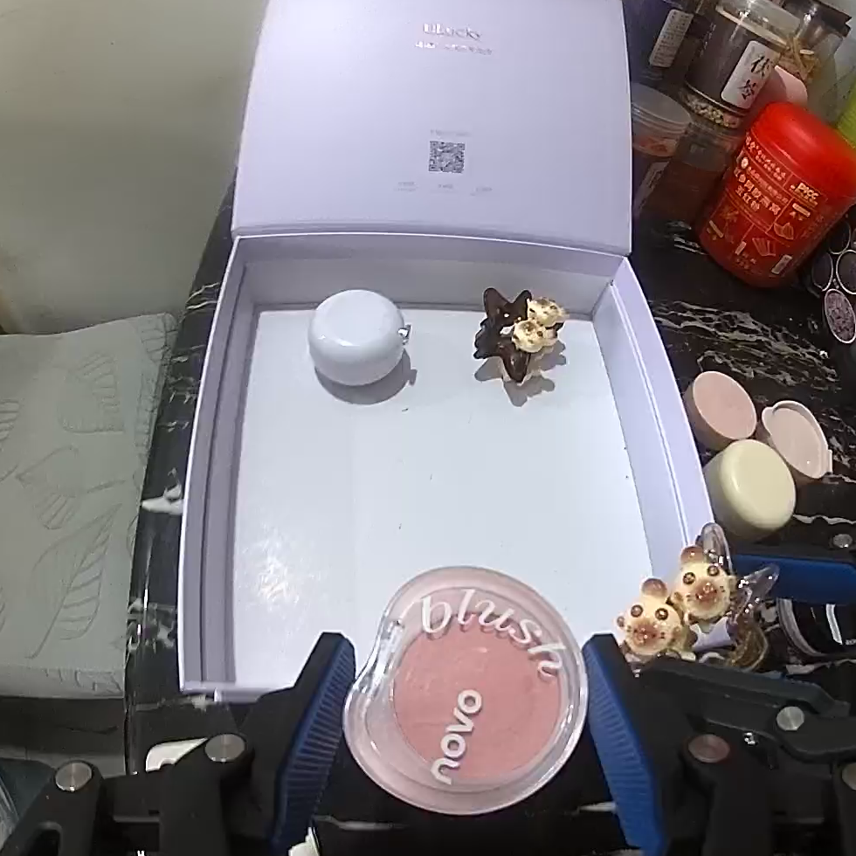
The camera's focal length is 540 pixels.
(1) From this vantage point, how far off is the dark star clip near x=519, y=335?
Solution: Approx. 26.6cm.
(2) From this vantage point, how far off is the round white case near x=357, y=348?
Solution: Approx. 25.0cm.
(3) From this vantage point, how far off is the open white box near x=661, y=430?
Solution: Approx. 26.4cm.
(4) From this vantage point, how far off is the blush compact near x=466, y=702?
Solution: Approx. 10.9cm.
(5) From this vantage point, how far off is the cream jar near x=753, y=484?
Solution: Approx. 25.3cm.
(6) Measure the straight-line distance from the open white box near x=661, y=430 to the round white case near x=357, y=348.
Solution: Approx. 15.9cm.
